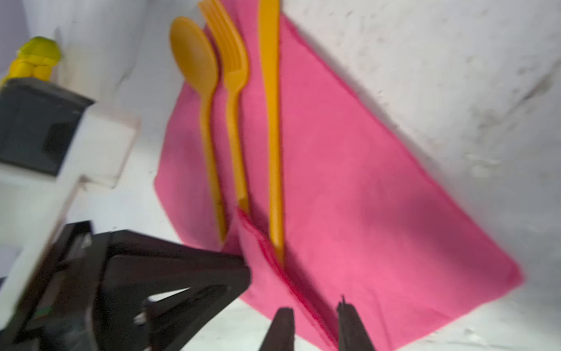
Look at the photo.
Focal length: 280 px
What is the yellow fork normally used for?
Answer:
It is normally used for picking up food and eating it.
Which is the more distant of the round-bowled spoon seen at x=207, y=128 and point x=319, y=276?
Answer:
the round-bowled spoon seen at x=207, y=128
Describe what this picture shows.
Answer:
A black gripper is by a folded edge of a pink napkin that has a yellow spoon, a yellow fork and another long yellow utensil lying on it, on a pale surface.
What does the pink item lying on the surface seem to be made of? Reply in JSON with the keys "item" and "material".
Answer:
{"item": "pink item", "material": "fabric"}
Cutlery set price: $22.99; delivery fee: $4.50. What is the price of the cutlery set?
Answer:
The cutlery set costs $22.99.
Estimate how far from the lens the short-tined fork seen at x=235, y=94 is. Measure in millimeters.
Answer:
168 millimeters
